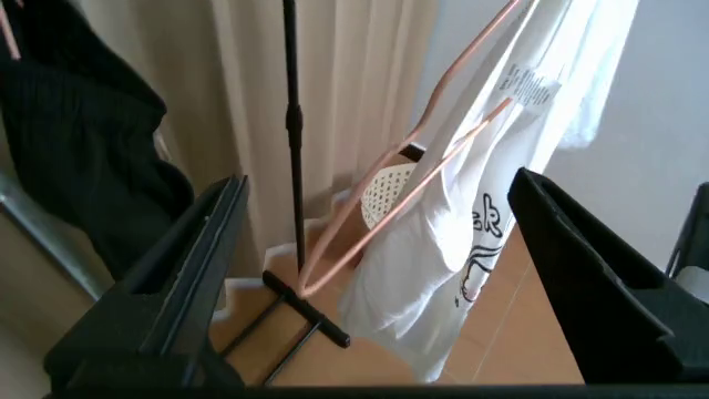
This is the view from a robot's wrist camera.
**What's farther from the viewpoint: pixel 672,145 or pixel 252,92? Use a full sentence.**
Between pixel 672,145 and pixel 252,92, the greater distance from the camera belongs to pixel 672,145.

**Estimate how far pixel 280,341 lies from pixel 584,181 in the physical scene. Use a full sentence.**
The direct distance between pixel 584,181 and pixel 280,341 works out to 124.4 centimeters.

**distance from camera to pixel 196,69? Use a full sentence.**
The depth at pixel 196,69 is 71.7 centimeters.

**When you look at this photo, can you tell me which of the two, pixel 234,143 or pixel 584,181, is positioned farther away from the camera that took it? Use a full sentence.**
Of the pair pixel 234,143 and pixel 584,181, the one farther out is pixel 584,181.

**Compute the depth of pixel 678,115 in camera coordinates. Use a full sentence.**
The camera sees pixel 678,115 at a depth of 106.2 centimeters.

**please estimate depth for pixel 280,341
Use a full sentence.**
The distance between the lens and pixel 280,341 is 119.4 centimeters.

